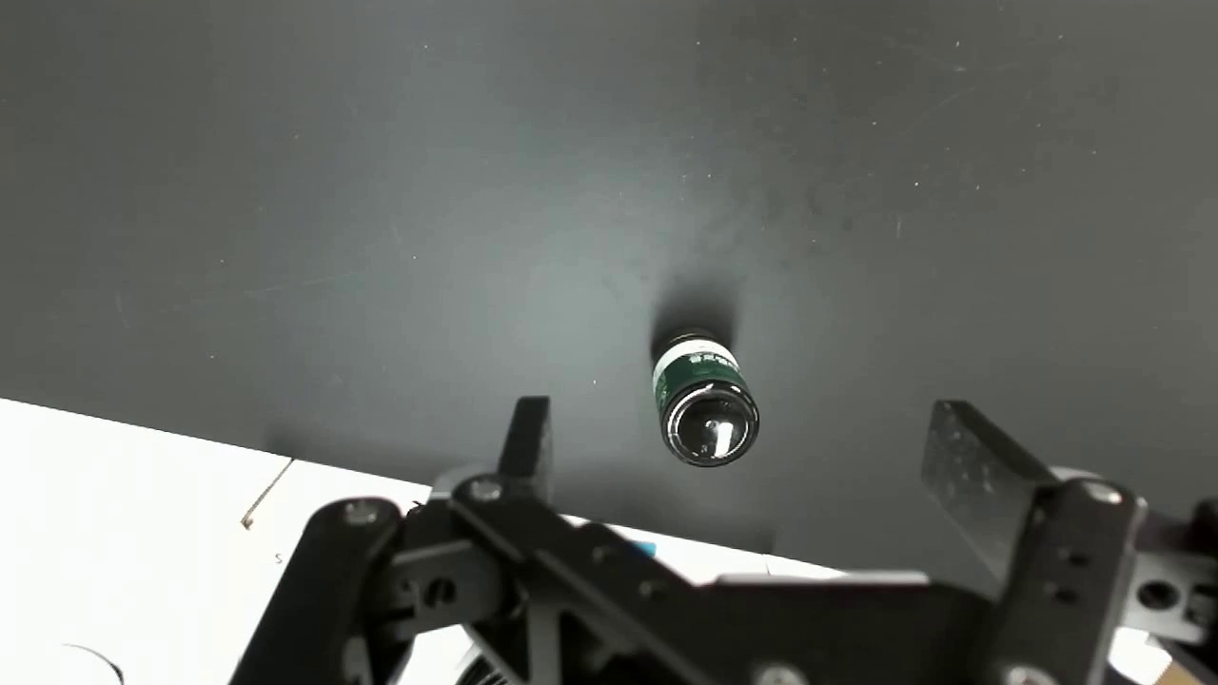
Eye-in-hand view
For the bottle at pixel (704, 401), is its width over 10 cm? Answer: no
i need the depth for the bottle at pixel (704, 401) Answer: around 17.3 in
